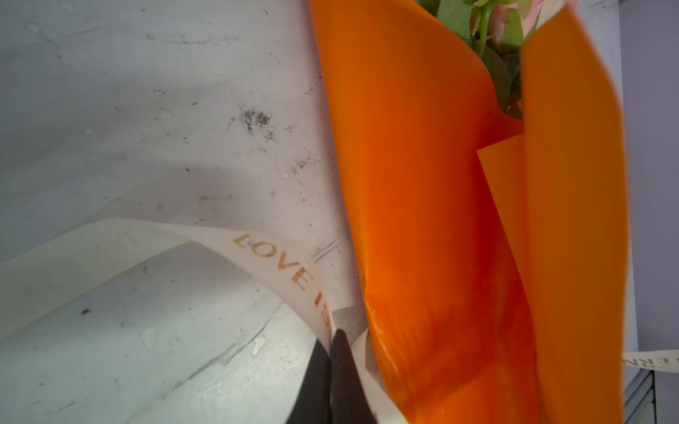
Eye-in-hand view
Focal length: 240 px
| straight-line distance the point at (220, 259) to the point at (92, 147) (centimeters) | 7.7 |
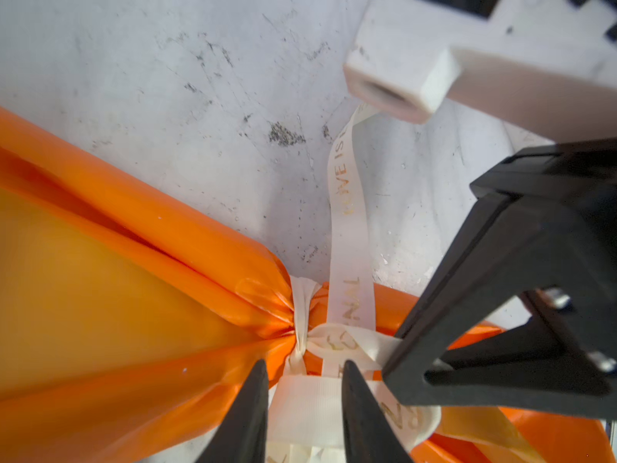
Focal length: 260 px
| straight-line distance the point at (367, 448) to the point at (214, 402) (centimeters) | 11.1 |
